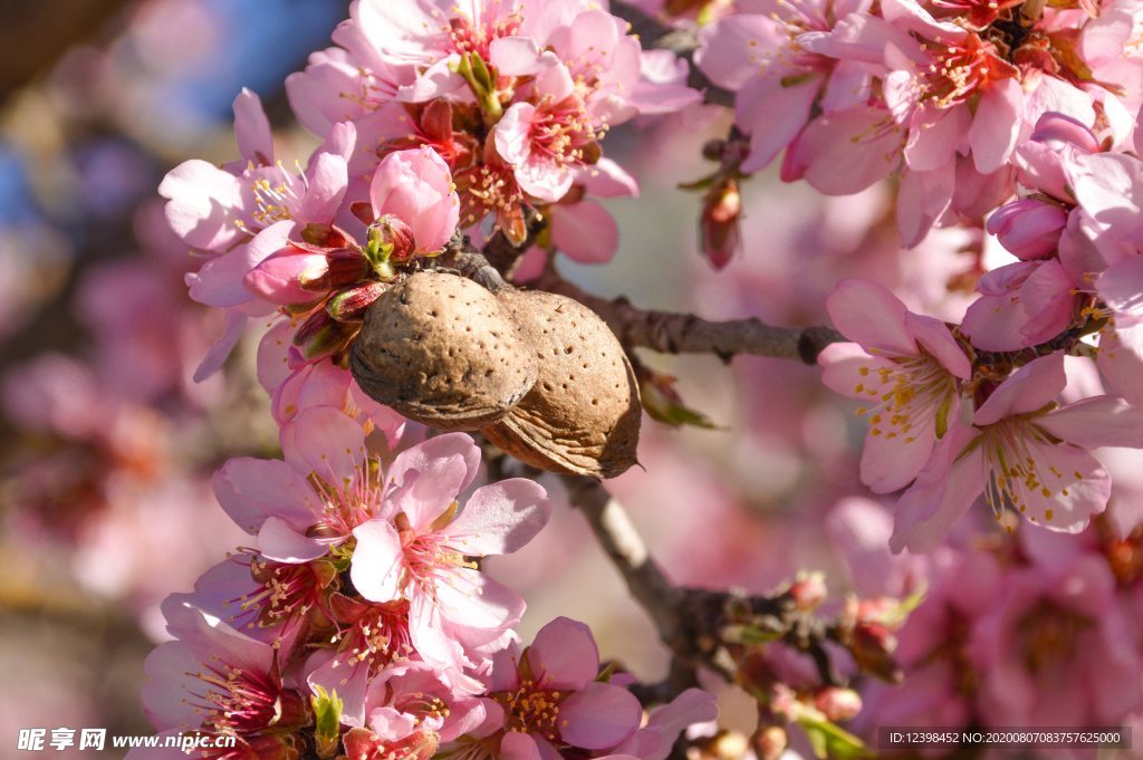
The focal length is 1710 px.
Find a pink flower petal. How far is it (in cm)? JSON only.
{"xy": [939, 493], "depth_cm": 25.1}
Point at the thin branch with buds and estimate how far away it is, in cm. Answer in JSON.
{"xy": [695, 606], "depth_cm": 31.5}
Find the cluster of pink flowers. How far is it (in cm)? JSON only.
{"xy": [381, 617], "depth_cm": 24.4}
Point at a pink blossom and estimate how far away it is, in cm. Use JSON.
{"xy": [317, 484], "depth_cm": 25.1}
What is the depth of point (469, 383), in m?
0.225
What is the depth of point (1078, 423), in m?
0.252
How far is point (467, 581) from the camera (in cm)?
24.9
